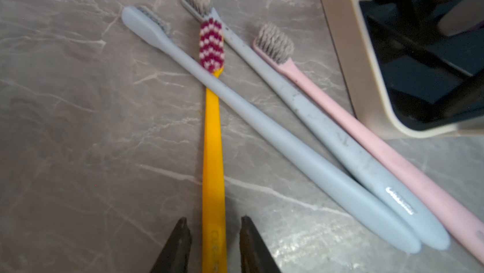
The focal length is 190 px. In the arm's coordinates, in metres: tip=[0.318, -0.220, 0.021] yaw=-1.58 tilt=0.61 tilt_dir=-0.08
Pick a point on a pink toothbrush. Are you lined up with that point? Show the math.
Pink toothbrush: pixel (379, 149)
Where the gripper would land if lowered straight down: (216, 227)
Offset right in the picture ~ 0.088 m
Offset up in the picture ~ 0.035 m
Picture right, in the arm's axes = (cos(yaw), sin(yaw)) = (cos(-1.58), sin(-1.58)) = (-0.009, -1.000)
Picture up, in the arm's axes = (-sin(yaw), cos(yaw)) = (1.000, -0.009)
Move = offset right * picture right + offset up * picture up = 0.088 * (-0.009, -1.000) + 0.035 * (1.000, -0.009) = (0.034, -0.088) m
Target = tip + move = (0.318, -0.220) + (0.034, -0.088) = (0.352, -0.308) m
Length of the move = sqrt(0.034**2 + (-0.088)**2) = 0.094 m
Lined up (within 0.02 m)? 0.094 >= 0.02, so no
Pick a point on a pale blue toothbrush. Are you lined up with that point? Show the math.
Pale blue toothbrush: pixel (275, 133)
Where the gripper would land if lowered straight down: (216, 227)
Offset right in the picture ~ 0.032 m
Offset up in the picture ~ 0.042 m
Picture right, in the arm's axes = (cos(yaw), sin(yaw)) = (cos(-1.58), sin(-1.58)) = (-0.009, -1.000)
Picture up, in the arm's axes = (-sin(yaw), cos(yaw)) = (1.000, -0.009)
Move = offset right * picture right + offset up * picture up = 0.032 * (-0.009, -1.000) + 0.042 * (1.000, -0.009) = (0.042, -0.032) m
Target = tip + move = (0.318, -0.220) + (0.042, -0.032) = (0.360, -0.252) m
Length of the move = sqrt(0.042**2 + (-0.032)**2) = 0.053 m
Lined up (within 0.02 m)? 0.053 >= 0.02, so no
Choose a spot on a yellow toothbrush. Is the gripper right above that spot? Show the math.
Yellow toothbrush: pixel (213, 143)
Where the gripper would land if lowered straight down: (216, 227)
Offset right in the picture ~ -0.001 m
Offset up in the picture ~ 0.038 m
Picture right, in the arm's axes = (cos(yaw), sin(yaw)) = (cos(-1.58), sin(-1.58)) = (-0.009, -1.000)
Picture up, in the arm's axes = (-sin(yaw), cos(yaw)) = (1.000, -0.009)
Move = offset right * picture right + offset up * picture up = -0.001 * (-0.009, -1.000) + 0.038 * (1.000, -0.009) = (0.038, 0.001) m
Target = tip + move = (0.318, -0.220) + (0.038, 0.001) = (0.356, -0.219) m
Length of the move = sqrt(0.038**2 + 0.001**2) = 0.038 m
Lined up (within 0.02 m)? 0.038 >= 0.02, so no
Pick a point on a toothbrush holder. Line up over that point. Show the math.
Toothbrush holder: pixel (365, 67)
Where the gripper would land if lowered straight down: (216, 227)
Offset right in the picture ~ 0.074 m
Offset up in the picture ~ 0.074 m
Picture right, in the arm's axes = (cos(yaw), sin(yaw)) = (cos(-1.58), sin(-1.58)) = (-0.009, -1.000)
Picture up, in the arm's axes = (-sin(yaw), cos(yaw)) = (1.000, -0.009)
Move = offset right * picture right + offset up * picture up = 0.074 * (-0.009, -1.000) + 0.074 * (1.000, -0.009) = (0.073, -0.075) m
Target = tip + move = (0.318, -0.220) + (0.073, -0.075) = (0.391, -0.295) m
Length of the move = sqrt(0.073**2 + (-0.075)**2) = 0.105 m
Lined up already (within 0.02 m)? 0.105 >= 0.02, so no
